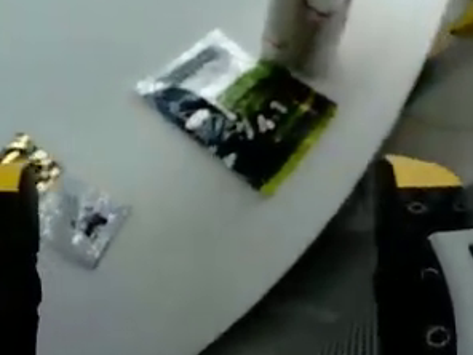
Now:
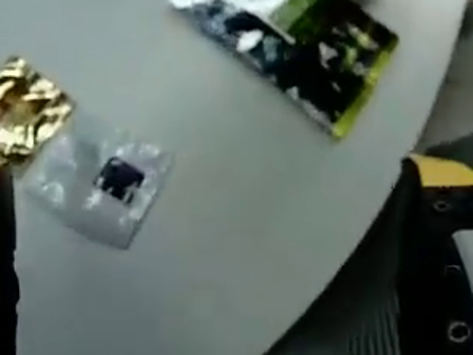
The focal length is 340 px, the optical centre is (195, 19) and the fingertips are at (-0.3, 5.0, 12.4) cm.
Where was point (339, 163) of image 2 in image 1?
[267, 216]
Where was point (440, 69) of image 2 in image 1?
[384, 126]
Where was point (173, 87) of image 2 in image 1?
[134, 157]
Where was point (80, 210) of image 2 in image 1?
[61, 242]
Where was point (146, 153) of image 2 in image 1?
[110, 204]
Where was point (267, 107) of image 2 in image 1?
[209, 173]
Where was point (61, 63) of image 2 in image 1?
[53, 135]
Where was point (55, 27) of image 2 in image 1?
[49, 110]
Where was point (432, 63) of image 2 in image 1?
[375, 121]
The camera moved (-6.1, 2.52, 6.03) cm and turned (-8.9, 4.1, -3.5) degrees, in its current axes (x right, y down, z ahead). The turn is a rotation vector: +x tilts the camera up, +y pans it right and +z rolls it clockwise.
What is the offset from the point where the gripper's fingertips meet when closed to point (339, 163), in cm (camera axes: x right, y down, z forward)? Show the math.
In image 1: (267, 216)
Lens distortion: too large to triangulate
Depth ≈ 18.3 cm
Right of the camera ≈ 8.9 cm
Down from the camera ≈ 8.9 cm
Offset = (right, down, depth) - fingertips = (8.9, 8.9, 18.3) - (-0.3, 5.0, 12.4) = (9.2, 3.9, 5.9) cm
Between the fingers? no
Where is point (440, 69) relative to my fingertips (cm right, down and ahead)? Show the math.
In image 1: (384, 126)
Lens distortion: too large to triangulate
Depth ≈ 24.0 cm
Right of the camera ≈ 21.5 cm
Down from the camera ≈ 4.4 cm
Offset = (right, down, depth) - fingertips = (21.5, 4.4, 24.0) - (-0.3, 5.0, 12.4) = (21.8, -0.6, 11.6) cm
Between the fingers? no
